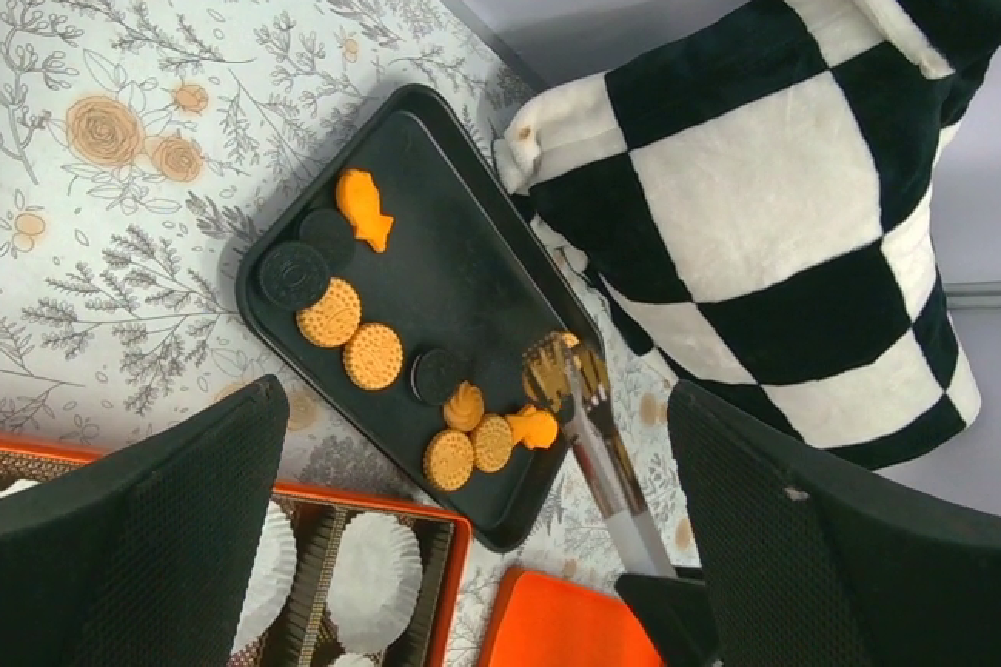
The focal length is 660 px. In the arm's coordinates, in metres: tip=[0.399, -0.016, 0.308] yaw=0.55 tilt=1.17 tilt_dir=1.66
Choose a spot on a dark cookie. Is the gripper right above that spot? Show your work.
Dark cookie: pixel (291, 270)
Going straight down, the gripper lands at: (80, 372)
Gap right in the image ≈ 0.112 m
Gap up in the image ≈ 0.066 m
Image right, in the arm's axes = (cos(yaw), sin(yaw)) = (cos(0.55), sin(0.55)) = (0.853, 0.523)
Image up, in the arm's axes = (-sin(yaw), cos(yaw)) = (-0.523, 0.853)
Move = gap right × image right + gap up × image up = 0.112 × (0.853, 0.523) + 0.066 × (-0.523, 0.853) = (0.061, 0.115) m
Target = tip + move = (0.399, -0.016) + (0.061, 0.115) = (0.460, 0.099) m
Distance to move = √(0.061² + 0.115²) = 0.130 m
Lined up (within 0.02 m)? 0.130 ≥ 0.02, so no
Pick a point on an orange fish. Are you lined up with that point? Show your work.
Orange fish: pixel (356, 190)
Going straight down, the gripper lands at: (80, 372)
Gap right in the image ≈ 0.161 m
Gap up in the image ≈ 0.128 m
Image right, in the arm's axes = (cos(yaw), sin(yaw)) = (cos(0.55), sin(0.55)) = (0.853, 0.523)
Image up, in the arm's axes = (-sin(yaw), cos(yaw)) = (-0.523, 0.853)
Move = gap right × image right + gap up × image up = 0.161 × (0.853, 0.523) + 0.128 × (-0.523, 0.853) = (0.070, 0.193) m
Target = tip + move = (0.399, -0.016) + (0.070, 0.193) = (0.469, 0.177) m
Distance to move = √(0.070² + 0.193²) = 0.205 m
Lined up (within 0.02 m)? 0.205 ≥ 0.02, so no
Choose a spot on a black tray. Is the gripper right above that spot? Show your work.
Black tray: pixel (464, 285)
Going straight down, the gripper lands at: (80, 372)
Gap right in the image ≈ 0.283 m
Gap up in the image ≈ 0.073 m
Image right, in the arm's axes = (cos(yaw), sin(yaw)) = (cos(0.55), sin(0.55)) = (0.853, 0.523)
Image up, in the arm's axes = (-sin(yaw), cos(yaw)) = (-0.523, 0.853)
Move = gap right × image right + gap up × image up = 0.283 × (0.853, 0.523) + 0.073 × (-0.523, 0.853) = (0.203, 0.210) m
Target = tip + move = (0.399, -0.016) + (0.203, 0.210) = (0.602, 0.194) m
Distance to move = √(0.203² + 0.210²) = 0.292 m
Lined up (within 0.02 m)? 0.292 ≥ 0.02, so no
